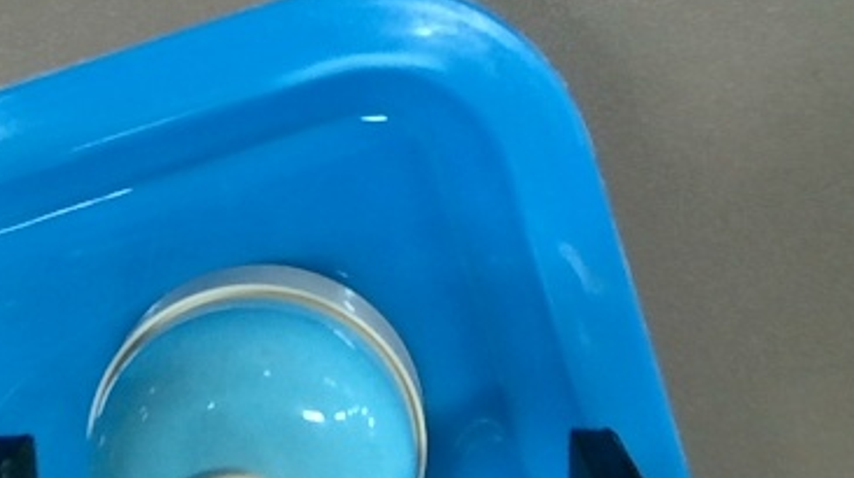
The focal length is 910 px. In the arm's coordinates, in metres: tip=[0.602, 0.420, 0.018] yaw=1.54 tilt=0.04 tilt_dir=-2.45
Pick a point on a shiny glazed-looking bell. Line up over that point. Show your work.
Shiny glazed-looking bell: at (255, 446)
Going straight down, the gripper lands at: (302, 448)
Gap right in the image ≈ -0.005 m
Gap up in the image ≈ 0.009 m
Image right, in the arm's axes = (cos(yaw), sin(yaw)) = (cos(1.54), sin(1.54)) = (0.031, 1.000)
Image up, in the arm's axes = (-sin(yaw), cos(yaw)) = (-1.000, 0.031)
Move = gap right · image right + gap up · image up = -0.005 · (0.031, 1.000) + 0.009 · (-1.000, 0.031) = (-0.009, -0.005) m
Goal = tip + move = (0.602, 0.420) + (-0.009, -0.005) = (0.593, 0.415) m
Distance to move = √((-0.009)² + (-0.005)²) = 0.010 m
Lined up already (within 0.02 m)? 0.010 < 0.02, so yes
